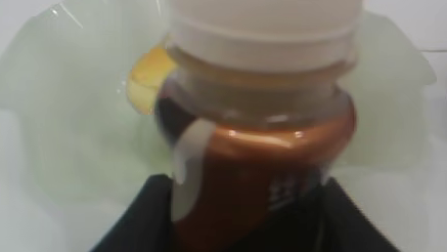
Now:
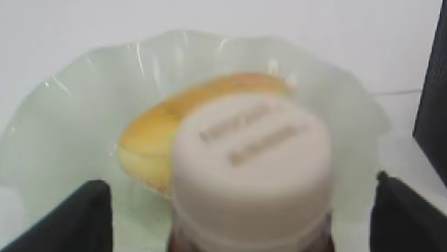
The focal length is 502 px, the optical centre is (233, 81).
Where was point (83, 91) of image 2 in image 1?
[92, 22]
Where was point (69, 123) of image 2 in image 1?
[75, 53]
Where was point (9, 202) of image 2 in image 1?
[7, 134]
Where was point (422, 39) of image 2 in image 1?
out of view
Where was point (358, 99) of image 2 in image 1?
[397, 48]
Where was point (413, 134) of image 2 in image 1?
out of view
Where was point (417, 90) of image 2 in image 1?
out of view
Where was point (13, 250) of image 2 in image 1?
on the gripper
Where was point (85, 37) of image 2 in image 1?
out of view
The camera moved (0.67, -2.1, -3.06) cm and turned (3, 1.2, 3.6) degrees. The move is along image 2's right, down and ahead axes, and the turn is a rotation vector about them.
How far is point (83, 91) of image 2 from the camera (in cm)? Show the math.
In image 1: (92, 22)
Lens distortion: small
Corrected for the turn = (92, 22) rotated by (-3, -1.2, -3.6) degrees = (79, 58)
Parallax in y = 58 - 91 = -33 px
Pixels from centre = 58 - 81 = -23 px
Depth = (focal length * move down - pixels from centre * move ahead) / parallax = (502 * (-2.1) - (-23) * (-3.06)) / (-33) = (-1054.2 - 70.38) / (-33) = -1124.58 / (-33) = 34.1 cm
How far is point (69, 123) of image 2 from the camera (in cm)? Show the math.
In image 1: (75, 53)
Lens distortion: small
Corrected for the turn = (75, 53) rotated by (-3, -1.2, -3.6) degrees = (63, 90)
Parallax in y = 90 - 123 = -33 px
Pixels from centre = 90 - 81 = 9 px
Depth = (focal length * move down - pixels from centre * move ahead) / parallax = (502 * (-2.1) - 9 * (-3.06)) / (-33) = (-1054.2 - (-27.54)) / (-33) = -1026.66 / (-33) = 31.1 cm
